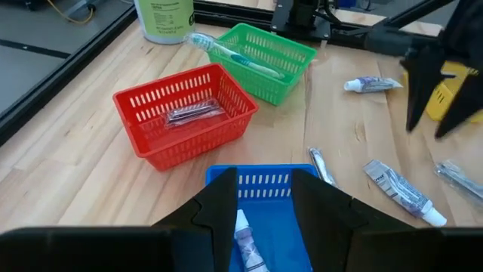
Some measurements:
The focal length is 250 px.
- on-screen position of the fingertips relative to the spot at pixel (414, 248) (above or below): above
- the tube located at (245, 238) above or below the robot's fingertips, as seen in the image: below
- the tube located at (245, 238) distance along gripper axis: 9 cm
